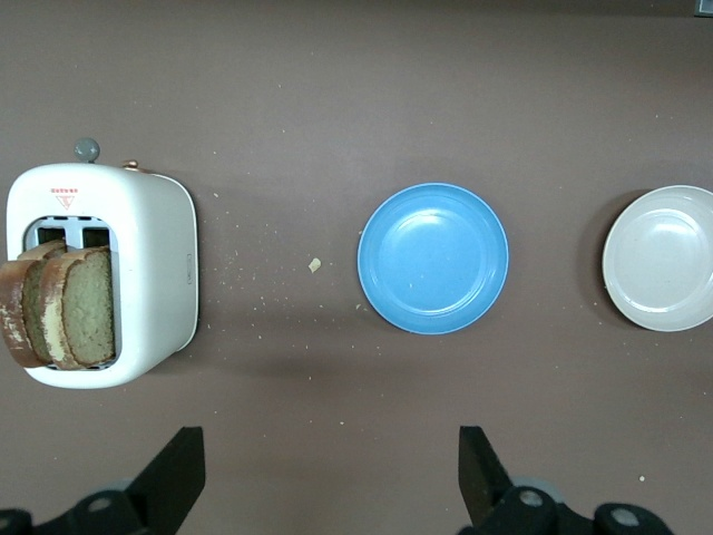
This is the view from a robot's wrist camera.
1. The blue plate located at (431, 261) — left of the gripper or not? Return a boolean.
False
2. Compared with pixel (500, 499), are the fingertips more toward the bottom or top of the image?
The fingertips are nearer the top of the image than pixel (500, 499).
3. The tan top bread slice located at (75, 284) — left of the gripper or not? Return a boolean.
True
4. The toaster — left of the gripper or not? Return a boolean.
True
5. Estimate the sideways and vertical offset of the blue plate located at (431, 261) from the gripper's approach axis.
The alignment correction needed for the blue plate located at (431, 261) in the tool frame is 4.1 inches right and 1.6 inches up.
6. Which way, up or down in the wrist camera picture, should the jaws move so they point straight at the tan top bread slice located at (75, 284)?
In the wrist camera image, pointing straight at the tan top bread slice located at (75, 284) requires the gripper to move up.
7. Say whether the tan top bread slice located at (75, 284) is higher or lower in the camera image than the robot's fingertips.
In the camera image, the tan top bread slice located at (75, 284) appears higher than the robot's fingertips.
